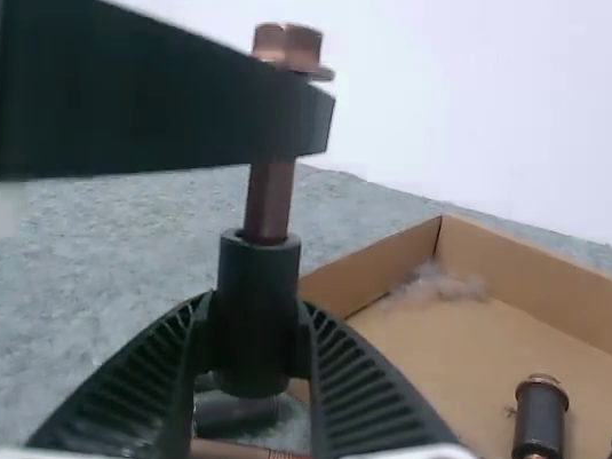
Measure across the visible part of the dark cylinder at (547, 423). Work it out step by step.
True size ≈ 2.0 cm
Edges: (517, 422), (565, 425)
Apparent size = sqrt((565 - 517)^2 + (425 - 422)^2) = 48 px
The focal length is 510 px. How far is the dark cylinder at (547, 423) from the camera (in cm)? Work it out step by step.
Distance from the camera = focal length * true size / apparent size = 510 * 2.0 / 48 = 21.2 cm
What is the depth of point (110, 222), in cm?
41.8
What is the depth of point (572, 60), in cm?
40.8
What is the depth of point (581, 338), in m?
0.294
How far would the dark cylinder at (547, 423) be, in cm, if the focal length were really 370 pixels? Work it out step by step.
Distance from the camera = focal length * true size / apparent size = 370 * 2.0 / 48 = 15.4 cm
